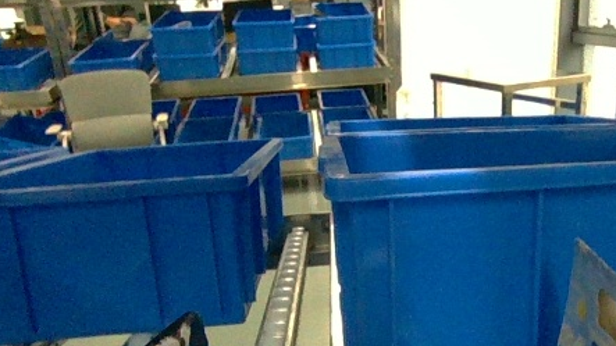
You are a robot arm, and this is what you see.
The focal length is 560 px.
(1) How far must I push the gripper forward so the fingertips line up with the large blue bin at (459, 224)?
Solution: 23.5 cm.
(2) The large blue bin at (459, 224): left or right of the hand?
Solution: Right.
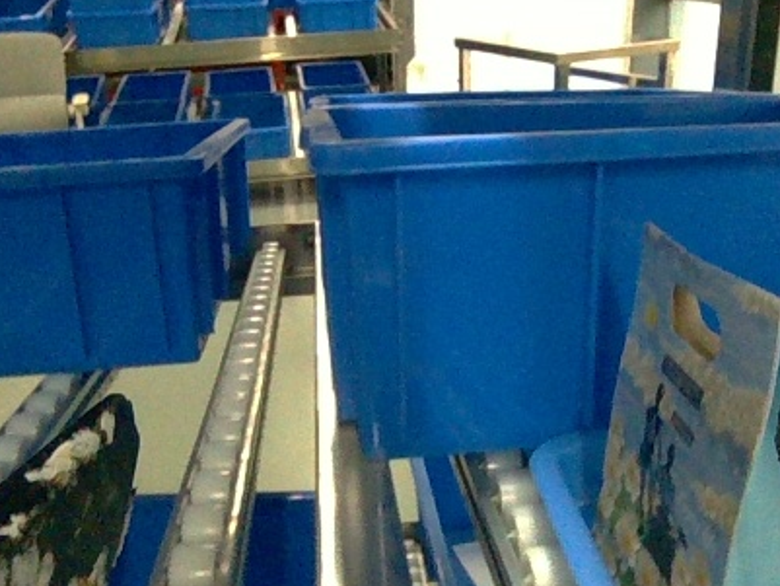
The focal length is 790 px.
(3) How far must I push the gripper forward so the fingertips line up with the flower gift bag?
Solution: 9.9 cm.
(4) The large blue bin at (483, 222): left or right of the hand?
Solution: Right.
